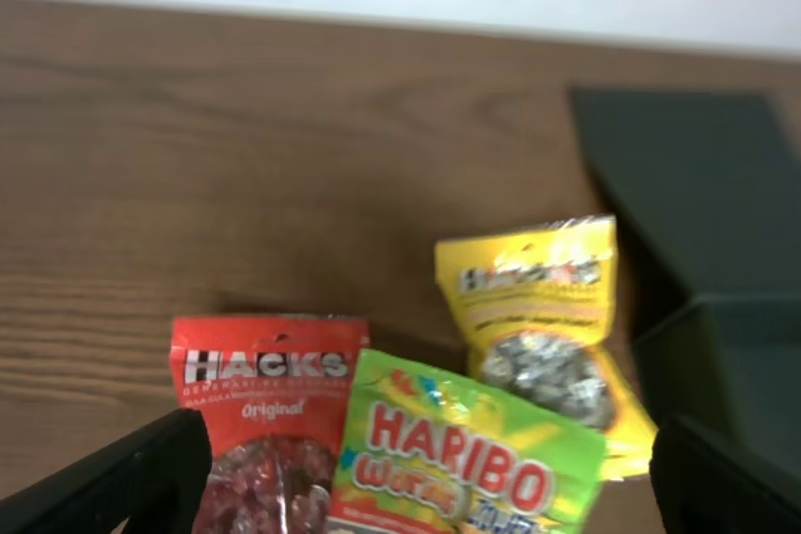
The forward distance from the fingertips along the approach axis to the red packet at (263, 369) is 5.5 inches.
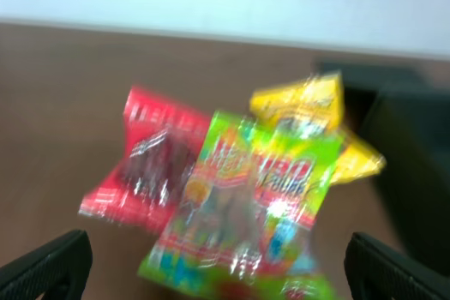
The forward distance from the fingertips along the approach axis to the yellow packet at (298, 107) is 10.4 inches.
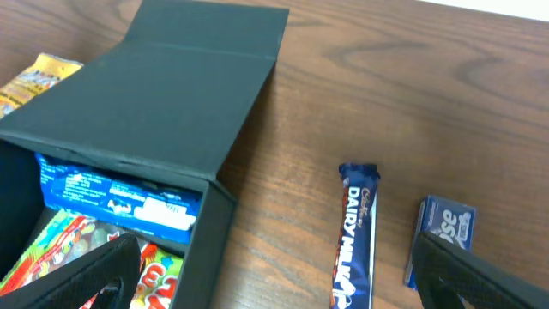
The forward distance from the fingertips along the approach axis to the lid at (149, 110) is 6.5 inches.
